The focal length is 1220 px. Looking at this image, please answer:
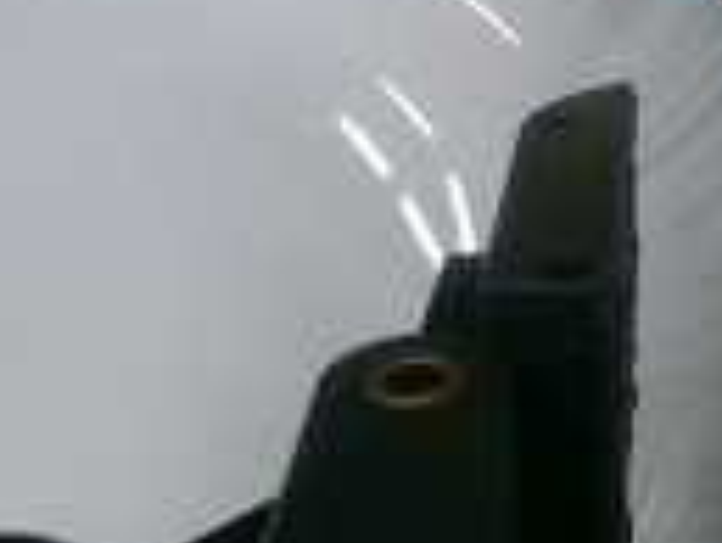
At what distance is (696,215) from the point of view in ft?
0.483

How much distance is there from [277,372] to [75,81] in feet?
0.196

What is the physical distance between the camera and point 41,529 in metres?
0.167

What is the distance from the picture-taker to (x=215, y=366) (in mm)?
174

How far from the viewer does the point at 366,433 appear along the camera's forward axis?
0.070 m

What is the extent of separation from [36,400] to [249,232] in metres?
0.035

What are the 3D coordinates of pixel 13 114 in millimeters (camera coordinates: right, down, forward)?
(-51, -24, 197)

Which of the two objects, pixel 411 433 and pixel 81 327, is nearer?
pixel 411 433

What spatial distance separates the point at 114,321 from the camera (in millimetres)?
180

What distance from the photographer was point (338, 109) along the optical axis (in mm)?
187

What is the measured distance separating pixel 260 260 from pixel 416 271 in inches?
0.89

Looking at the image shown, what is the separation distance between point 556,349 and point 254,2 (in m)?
0.133

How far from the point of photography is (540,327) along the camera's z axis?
0.246ft

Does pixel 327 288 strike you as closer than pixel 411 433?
No

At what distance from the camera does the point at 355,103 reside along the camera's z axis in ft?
0.612

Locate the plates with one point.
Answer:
(187, 209)

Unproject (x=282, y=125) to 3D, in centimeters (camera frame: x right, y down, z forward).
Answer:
(-1.1, -2.2, 18.8)
